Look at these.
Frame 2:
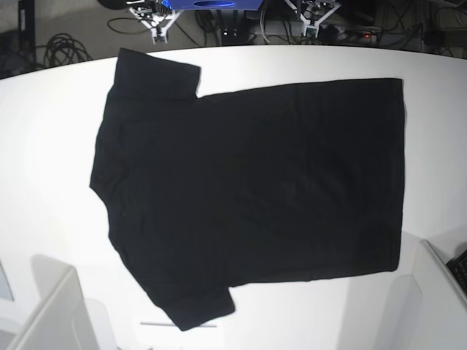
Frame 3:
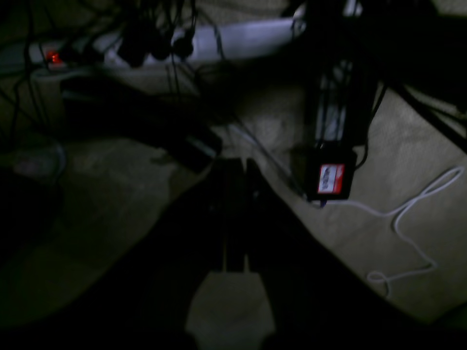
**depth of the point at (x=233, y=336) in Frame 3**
I'd estimate 1.040 meters.

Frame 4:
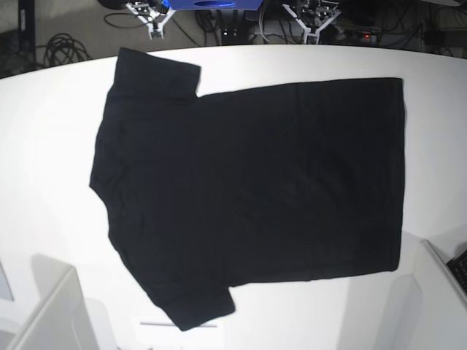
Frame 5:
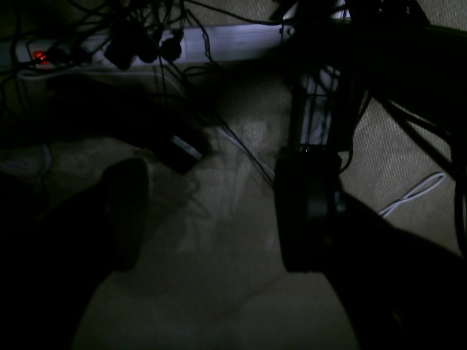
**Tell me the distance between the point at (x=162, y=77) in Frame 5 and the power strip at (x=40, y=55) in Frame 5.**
The distance is about 0.228 meters.

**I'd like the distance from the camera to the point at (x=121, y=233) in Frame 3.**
The point at (x=121, y=233) in Frame 3 sits about 0.809 meters away.

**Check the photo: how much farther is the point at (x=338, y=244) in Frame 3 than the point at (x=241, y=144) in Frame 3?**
Around 0.227 meters, I think.

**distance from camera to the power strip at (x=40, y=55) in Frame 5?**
About 0.474 meters from the camera.

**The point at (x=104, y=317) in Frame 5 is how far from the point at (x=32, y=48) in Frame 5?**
About 1.019 meters.

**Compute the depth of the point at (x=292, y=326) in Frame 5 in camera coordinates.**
Roughly 1.067 meters.

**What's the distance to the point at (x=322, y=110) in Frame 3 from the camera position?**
The camera is 0.558 meters from the point at (x=322, y=110) in Frame 3.

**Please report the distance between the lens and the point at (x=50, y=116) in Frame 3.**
It's about 0.608 meters away.

